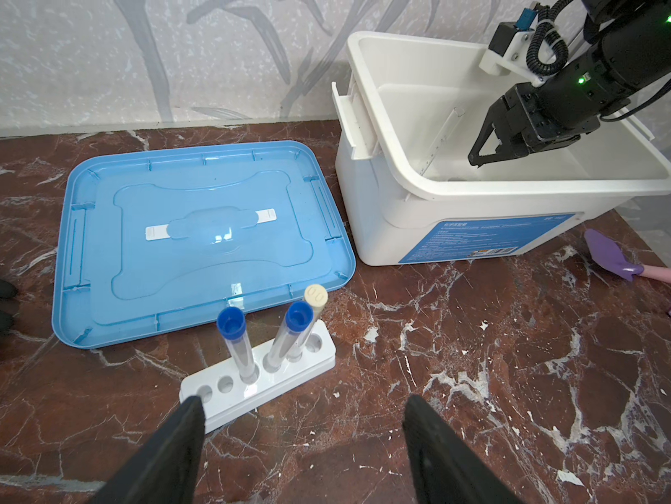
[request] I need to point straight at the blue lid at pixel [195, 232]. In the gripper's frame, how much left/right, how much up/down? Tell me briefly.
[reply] Go 0.137 m to the left and 0.056 m down.
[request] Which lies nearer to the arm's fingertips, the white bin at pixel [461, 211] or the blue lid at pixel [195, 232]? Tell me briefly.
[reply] Pretty sure it's the white bin.
